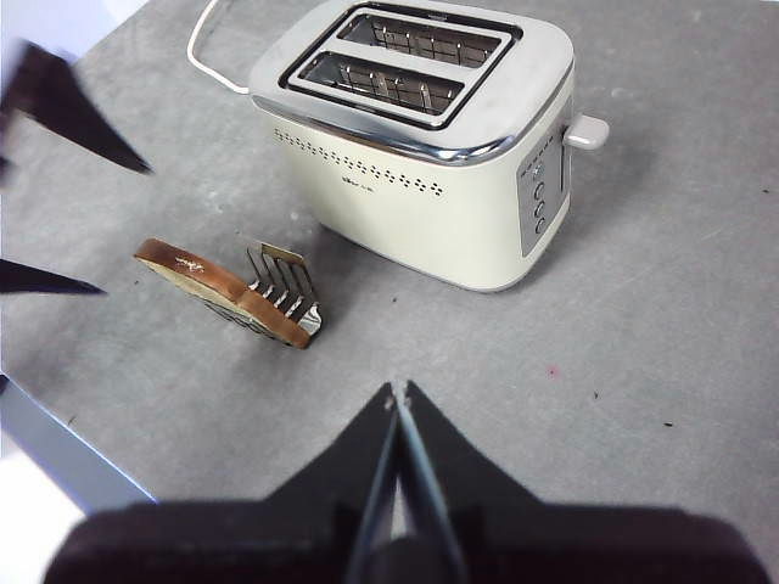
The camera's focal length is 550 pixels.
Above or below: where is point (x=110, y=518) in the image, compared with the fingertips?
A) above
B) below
B
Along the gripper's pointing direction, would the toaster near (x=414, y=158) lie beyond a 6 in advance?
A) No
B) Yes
B
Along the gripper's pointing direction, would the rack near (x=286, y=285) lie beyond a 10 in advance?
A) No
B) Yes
B
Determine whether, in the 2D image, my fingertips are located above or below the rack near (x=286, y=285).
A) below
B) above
A
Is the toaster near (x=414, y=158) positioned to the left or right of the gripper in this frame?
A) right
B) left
A
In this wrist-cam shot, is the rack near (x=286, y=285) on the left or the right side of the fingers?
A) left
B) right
A
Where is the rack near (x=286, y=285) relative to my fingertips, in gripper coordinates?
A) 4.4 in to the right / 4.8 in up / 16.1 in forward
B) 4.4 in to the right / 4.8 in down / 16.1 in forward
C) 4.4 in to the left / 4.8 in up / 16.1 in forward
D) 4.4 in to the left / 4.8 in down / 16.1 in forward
D
